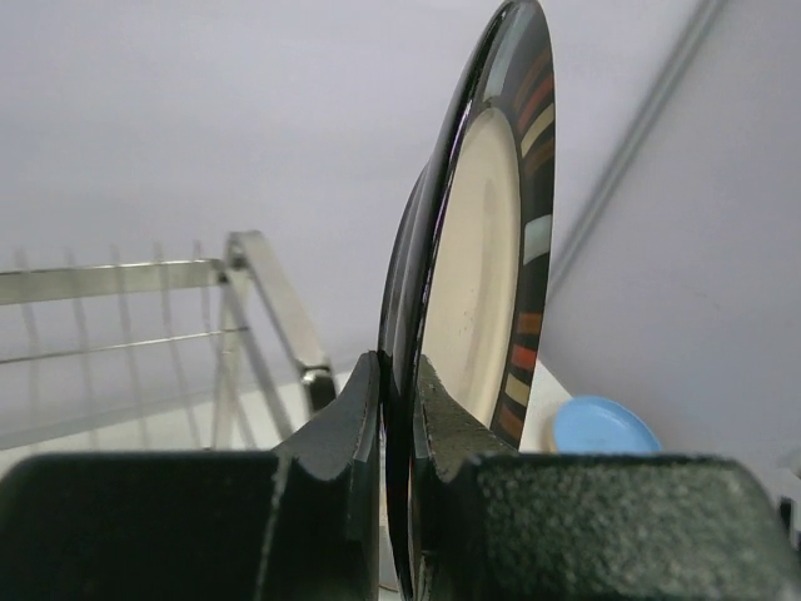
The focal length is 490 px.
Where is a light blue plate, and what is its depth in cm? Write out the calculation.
Pixel: (591, 425)
Edges: (553, 425), (645, 425)
Size in pixels = 645 - 553 = 92 px
True size ≈ 17.0 cm
Distance = focal length · true size / size in pixels = 490 · 17.0 / 92 = 90.5 cm
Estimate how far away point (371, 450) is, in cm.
8.0
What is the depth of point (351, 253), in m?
0.712
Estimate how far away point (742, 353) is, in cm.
76.7
